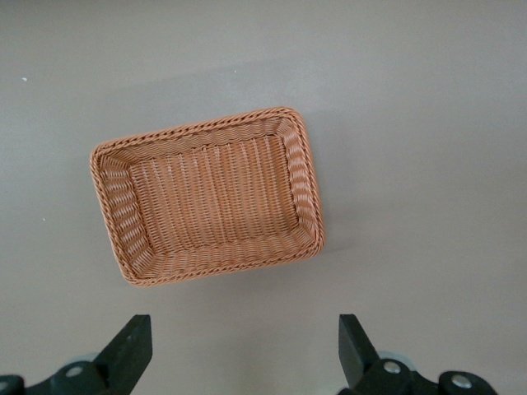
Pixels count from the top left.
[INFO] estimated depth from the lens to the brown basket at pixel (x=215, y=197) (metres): 0.57
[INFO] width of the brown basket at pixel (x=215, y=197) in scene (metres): 0.24
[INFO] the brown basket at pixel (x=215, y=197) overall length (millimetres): 344
